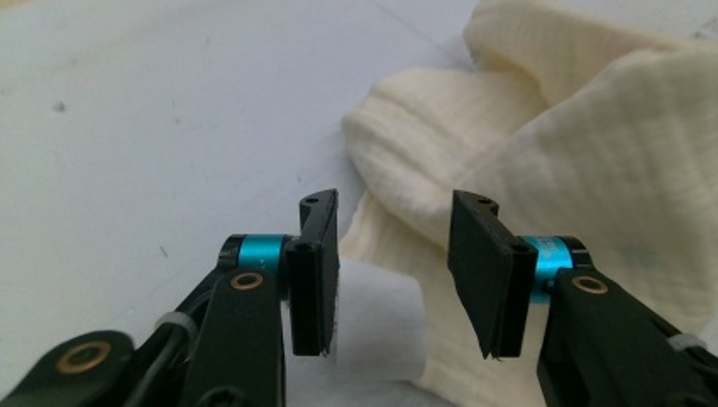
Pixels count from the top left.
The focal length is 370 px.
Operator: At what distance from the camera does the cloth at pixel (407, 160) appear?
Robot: 0.17 m
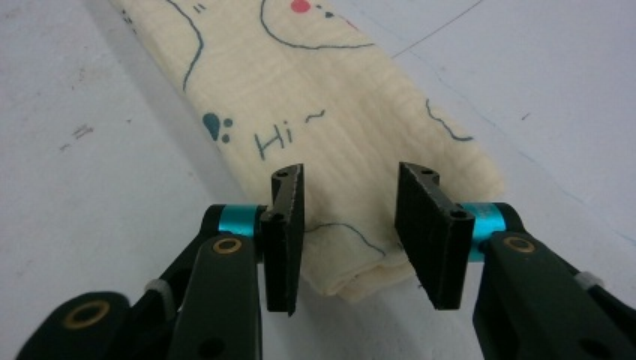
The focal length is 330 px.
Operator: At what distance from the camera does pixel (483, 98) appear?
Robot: 0.13 m
